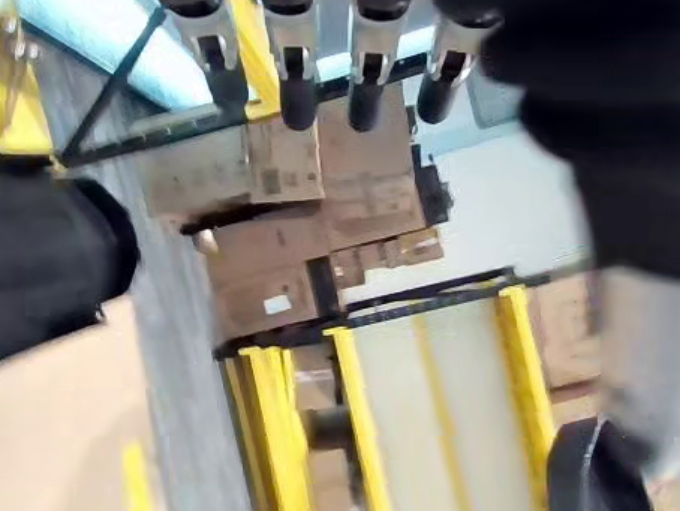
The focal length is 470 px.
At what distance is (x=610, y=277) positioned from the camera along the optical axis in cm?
17.0

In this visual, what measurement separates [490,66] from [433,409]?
80.17 inches

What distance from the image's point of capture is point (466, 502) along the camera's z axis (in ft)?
6.564

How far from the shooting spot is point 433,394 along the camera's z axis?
6.503ft

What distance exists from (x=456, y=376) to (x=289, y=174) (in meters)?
1.166

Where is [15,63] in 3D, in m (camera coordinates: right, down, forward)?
(-0.547, -0.324, 0.769)

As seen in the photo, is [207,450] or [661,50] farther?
[207,450]

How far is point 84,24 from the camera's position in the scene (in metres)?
1.050

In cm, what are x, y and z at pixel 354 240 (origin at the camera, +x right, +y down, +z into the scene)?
(5.2, -5.5, 170.1)

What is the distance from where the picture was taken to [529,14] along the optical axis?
7.3cm

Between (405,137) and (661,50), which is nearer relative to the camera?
(661,50)

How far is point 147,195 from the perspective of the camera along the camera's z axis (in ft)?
4.581

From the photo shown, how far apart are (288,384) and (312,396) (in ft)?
0.317

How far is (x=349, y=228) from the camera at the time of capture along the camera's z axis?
66.62 inches

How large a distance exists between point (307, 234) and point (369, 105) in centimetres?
151.8

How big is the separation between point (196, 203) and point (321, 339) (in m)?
0.669

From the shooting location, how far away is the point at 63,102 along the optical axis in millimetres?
1077

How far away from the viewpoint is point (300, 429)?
5.666 ft

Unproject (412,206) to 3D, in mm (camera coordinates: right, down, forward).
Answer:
(247, -168, 1591)

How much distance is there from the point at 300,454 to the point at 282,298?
56.4 centimetres
